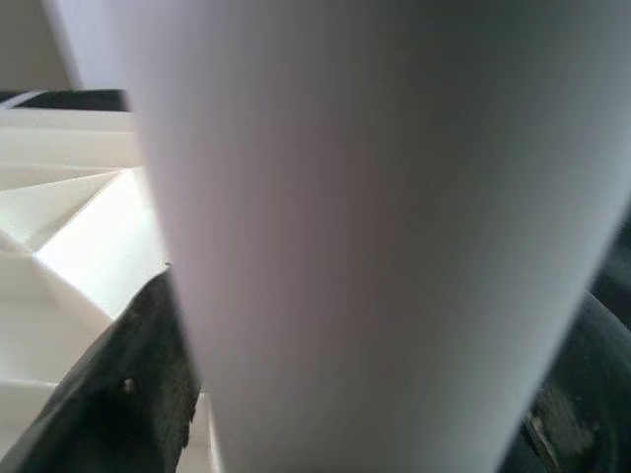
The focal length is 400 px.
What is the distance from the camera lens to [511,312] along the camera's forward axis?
5.3 cm

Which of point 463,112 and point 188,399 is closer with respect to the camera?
point 463,112

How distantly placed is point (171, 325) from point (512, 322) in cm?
5.3

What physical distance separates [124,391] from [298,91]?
0.166ft

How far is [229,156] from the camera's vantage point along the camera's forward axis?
0.063 metres

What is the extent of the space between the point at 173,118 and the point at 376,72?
1.41 inches

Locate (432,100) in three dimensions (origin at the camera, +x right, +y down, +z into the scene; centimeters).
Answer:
(1.3, -1.4, 4.3)

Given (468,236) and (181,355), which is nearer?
(468,236)

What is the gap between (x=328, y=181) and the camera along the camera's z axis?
5.0 centimetres

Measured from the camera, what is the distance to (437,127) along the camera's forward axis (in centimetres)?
4.4

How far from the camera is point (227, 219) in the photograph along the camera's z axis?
2.58 inches

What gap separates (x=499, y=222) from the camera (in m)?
0.047

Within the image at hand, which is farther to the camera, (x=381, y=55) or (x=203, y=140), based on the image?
(x=203, y=140)

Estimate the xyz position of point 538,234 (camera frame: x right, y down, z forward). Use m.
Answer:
(0.027, 0.000, 0.049)

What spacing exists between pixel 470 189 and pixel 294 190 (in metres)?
0.022

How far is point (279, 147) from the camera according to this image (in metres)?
0.055

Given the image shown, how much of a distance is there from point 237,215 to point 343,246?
2.2 centimetres

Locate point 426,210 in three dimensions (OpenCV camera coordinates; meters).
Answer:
(0.013, -0.003, 0.047)

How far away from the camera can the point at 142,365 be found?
0.062m

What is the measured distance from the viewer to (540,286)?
5.3cm
